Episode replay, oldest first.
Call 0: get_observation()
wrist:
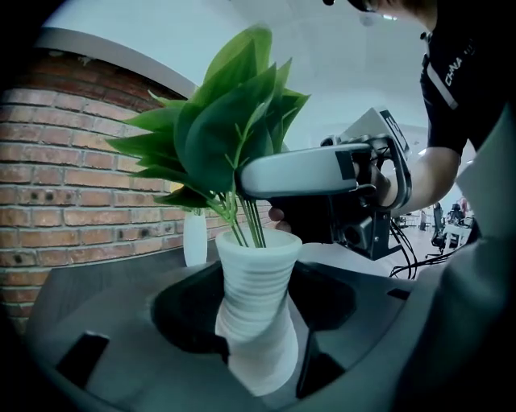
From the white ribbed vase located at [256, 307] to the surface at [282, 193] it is seventy-eight millimetres.
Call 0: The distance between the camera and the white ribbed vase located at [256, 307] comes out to sixty-eight millimetres.
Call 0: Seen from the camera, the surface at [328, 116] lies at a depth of one thousand three hundred fifty-seven millimetres.
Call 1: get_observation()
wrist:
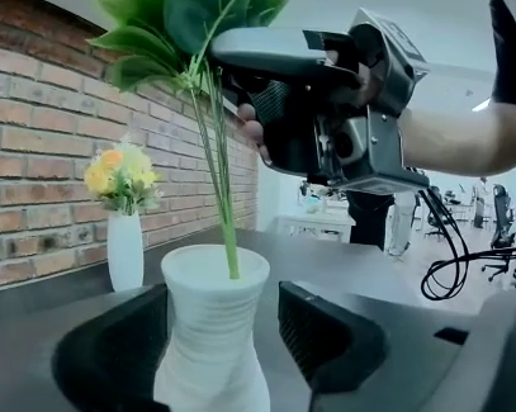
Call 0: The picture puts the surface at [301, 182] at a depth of sixty-eight millimetres.
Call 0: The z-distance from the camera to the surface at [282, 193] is seventy millimetres.
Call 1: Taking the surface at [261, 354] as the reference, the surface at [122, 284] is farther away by sixty-seven millimetres.
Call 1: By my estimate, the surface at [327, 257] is six hundred ninety millimetres from the camera.
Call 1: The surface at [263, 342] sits two hundred eighty millimetres from the camera.
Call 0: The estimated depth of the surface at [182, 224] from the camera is four hundred ninety millimetres.
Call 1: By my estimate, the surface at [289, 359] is two hundred fifty millimetres from the camera.
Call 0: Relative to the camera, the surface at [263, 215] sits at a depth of one thousand one hundred seventy-nine millimetres.
